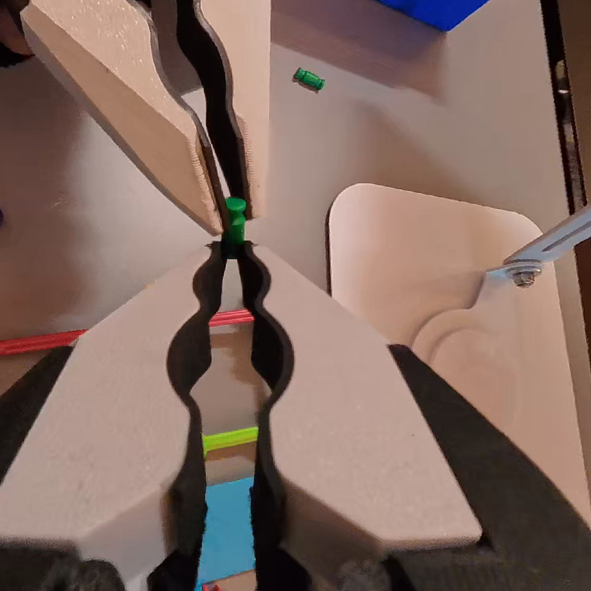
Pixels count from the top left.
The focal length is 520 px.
For this image, determine the depth of the spot at (59, 59).
A: 4.3 in B: 7.7 in

A

Could you estimate how far the spot at (181, 564) is from the camera?
A: 8.3 in B: 0.9 in C: 4.0 in D: 1.9 in

A

I want the one farther from the camera, the spot at (542, 110) or the spot at (418, 1).
A: the spot at (418, 1) B: the spot at (542, 110)

B

the spot at (376, 238) further than 7 in from cam
A: No B: Yes

B

Tell me how far into the scene the spot at (173, 546) sits, measured from the camera.
A: 6.0 in B: 1.4 in C: 0.6 in D: 2.8 in

D

Estimate the true distance between the spot at (418, 1) and the spot at (376, 238).
A: 6.6 in B: 1.9 in C: 3.5 in

A

